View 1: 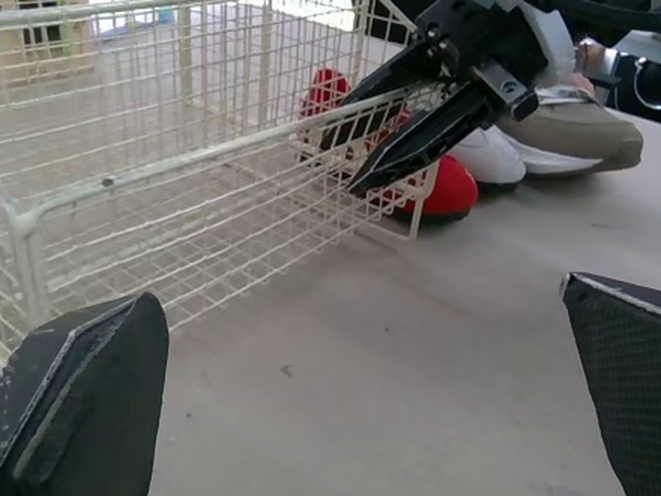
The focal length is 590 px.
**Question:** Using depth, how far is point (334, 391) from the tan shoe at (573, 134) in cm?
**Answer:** approximately 29.7cm

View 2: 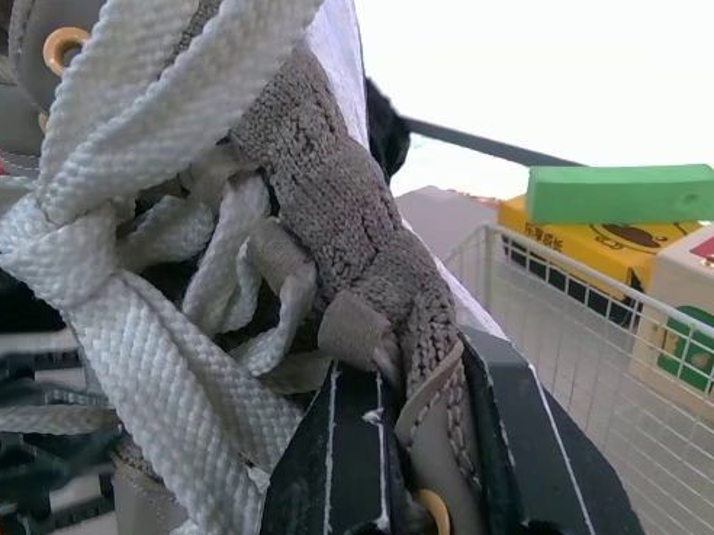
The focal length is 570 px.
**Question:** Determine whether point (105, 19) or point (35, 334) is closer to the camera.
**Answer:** point (105, 19)

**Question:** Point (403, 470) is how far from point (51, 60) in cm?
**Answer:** approximately 7.9cm

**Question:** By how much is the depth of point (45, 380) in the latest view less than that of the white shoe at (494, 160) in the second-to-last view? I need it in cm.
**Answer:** 25.8cm

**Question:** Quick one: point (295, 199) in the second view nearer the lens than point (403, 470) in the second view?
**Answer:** nope

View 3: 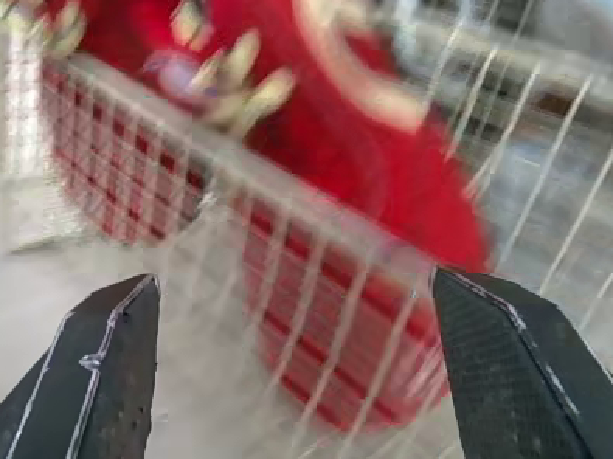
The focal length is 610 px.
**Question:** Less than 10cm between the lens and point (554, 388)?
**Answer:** yep

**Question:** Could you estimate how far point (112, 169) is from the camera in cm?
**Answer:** approximately 21.0cm

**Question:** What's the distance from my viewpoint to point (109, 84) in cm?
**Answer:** approximately 18.2cm

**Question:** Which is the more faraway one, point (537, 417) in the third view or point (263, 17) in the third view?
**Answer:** point (263, 17) in the third view

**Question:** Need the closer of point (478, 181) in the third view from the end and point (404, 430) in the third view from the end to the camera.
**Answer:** point (404, 430) in the third view from the end

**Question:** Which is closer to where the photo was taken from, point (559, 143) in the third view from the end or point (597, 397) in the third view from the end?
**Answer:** point (597, 397) in the third view from the end

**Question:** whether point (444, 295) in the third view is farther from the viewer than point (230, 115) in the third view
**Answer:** nope

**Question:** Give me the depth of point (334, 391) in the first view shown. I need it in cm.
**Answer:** approximately 27.1cm

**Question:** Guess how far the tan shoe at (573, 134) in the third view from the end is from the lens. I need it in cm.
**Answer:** approximately 45.3cm

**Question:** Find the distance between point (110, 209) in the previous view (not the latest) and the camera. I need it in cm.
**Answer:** approximately 8.5cm

